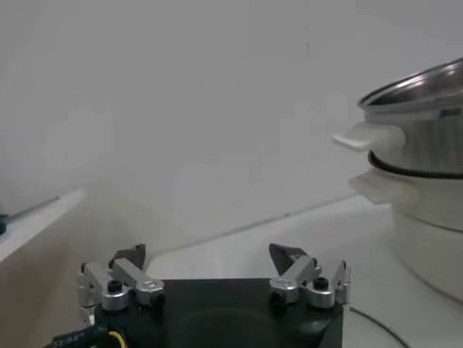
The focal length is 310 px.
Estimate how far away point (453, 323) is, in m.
0.29
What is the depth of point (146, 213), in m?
0.71
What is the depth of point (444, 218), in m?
0.29
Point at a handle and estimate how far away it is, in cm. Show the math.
Location: (370, 137)
Edges: (333, 137), (404, 137)
Span in pixels = 404 − 333 = 71 px
Physical span ≈ 7.5 cm
Distance from the camera = focal length × physical span / span in pixels = 310 × 7.5 / 71 = 32.7 cm
